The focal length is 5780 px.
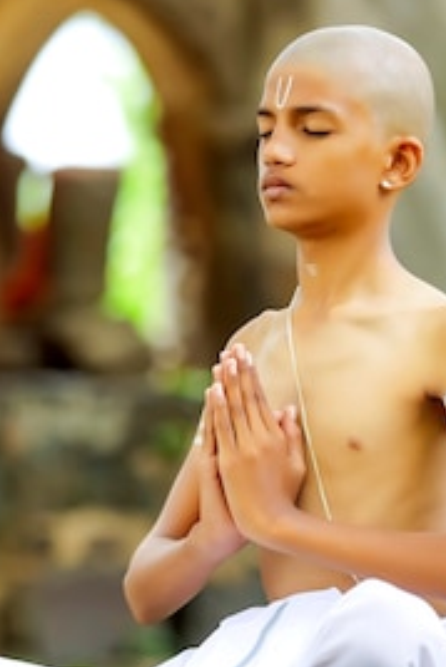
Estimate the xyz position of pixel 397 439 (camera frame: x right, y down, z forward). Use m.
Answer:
(0.22, 0.13, 7.34)

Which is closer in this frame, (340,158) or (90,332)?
(340,158)

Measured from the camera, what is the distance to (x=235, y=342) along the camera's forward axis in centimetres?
767

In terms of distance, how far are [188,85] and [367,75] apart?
18.4 m

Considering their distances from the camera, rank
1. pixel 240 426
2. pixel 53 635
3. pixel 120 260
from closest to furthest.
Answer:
pixel 240 426
pixel 53 635
pixel 120 260

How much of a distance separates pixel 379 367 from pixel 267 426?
0.17 m

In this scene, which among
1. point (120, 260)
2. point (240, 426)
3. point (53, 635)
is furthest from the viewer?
point (120, 260)

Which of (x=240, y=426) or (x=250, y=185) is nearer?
(x=240, y=426)

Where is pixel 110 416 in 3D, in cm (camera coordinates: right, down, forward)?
(-45, 33, 2303)

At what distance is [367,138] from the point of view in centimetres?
744

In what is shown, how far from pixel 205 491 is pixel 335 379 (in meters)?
0.23

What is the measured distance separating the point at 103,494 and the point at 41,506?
0.83 ft

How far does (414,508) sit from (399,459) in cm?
7

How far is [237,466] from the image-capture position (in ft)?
24.1

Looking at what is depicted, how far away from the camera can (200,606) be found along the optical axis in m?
22.7

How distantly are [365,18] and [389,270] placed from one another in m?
24.0

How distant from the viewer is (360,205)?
24.6 feet

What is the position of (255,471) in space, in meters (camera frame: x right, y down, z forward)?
(0.04, 0.17, 7.30)

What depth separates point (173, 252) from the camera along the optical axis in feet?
89.1

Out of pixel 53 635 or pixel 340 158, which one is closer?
pixel 340 158

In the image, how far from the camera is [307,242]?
7.61 meters

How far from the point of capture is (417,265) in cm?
3127

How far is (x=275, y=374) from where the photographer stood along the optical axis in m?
7.58
